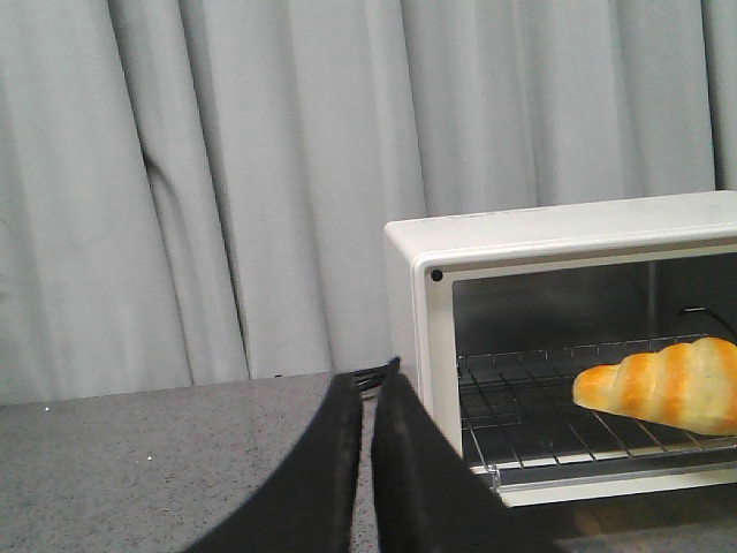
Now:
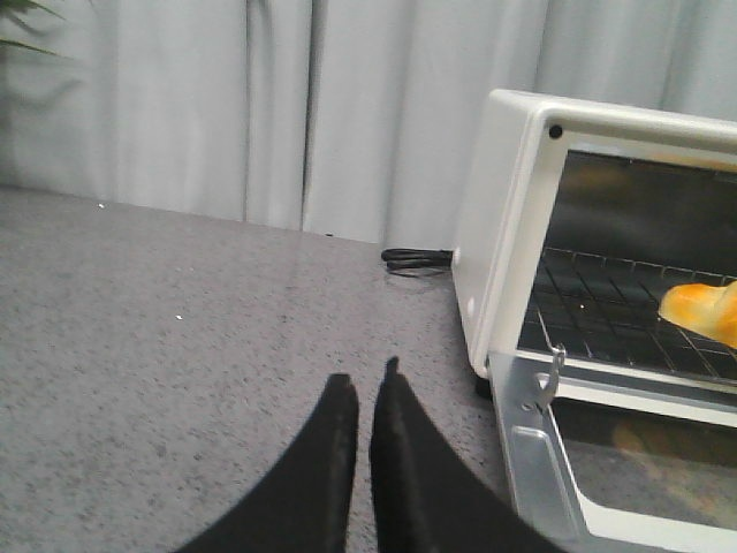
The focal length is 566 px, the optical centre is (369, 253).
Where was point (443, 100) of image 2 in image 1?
[351, 227]
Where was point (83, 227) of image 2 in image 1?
[33, 441]
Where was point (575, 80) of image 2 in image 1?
[458, 184]
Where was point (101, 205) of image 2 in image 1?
[47, 408]
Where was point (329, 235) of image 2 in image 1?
[278, 376]
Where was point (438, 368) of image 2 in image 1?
hidden
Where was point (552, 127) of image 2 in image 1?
[432, 272]
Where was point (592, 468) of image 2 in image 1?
out of view
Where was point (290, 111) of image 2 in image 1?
[214, 272]
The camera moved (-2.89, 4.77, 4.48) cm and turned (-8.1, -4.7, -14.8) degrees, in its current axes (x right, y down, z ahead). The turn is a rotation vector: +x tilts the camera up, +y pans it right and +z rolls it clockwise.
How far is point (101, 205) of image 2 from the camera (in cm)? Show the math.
Same point in image 1: (47, 408)
Lens distortion: small
Without the rotation = (47, 408) rotated by (8.1, 4.7, 14.8) degrees = (94, 245)
Parallax in y = 245 - 205 = 40 px
Pixels from centre = 245 - 253 = -8 px
Depth = (focal length * move down - pixels from centre * move ahead) / parallax = (566 * 4.77 - (-8) * 4.48) / 40 = (2699.82 - (-35.84)) / 40 = 2735.66 / 40 = 68.4 cm
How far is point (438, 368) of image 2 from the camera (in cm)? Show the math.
Same point in image 1: hidden, so can't triangulate
Estimated depth ≈ 43.0 cm
